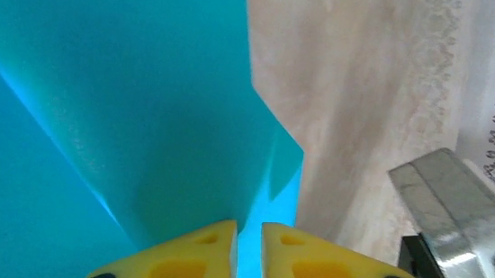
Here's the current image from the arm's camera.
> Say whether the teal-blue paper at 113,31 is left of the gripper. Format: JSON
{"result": true}
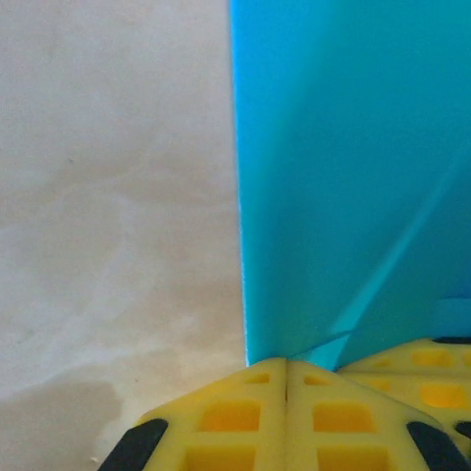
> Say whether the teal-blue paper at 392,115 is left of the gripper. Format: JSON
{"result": false}
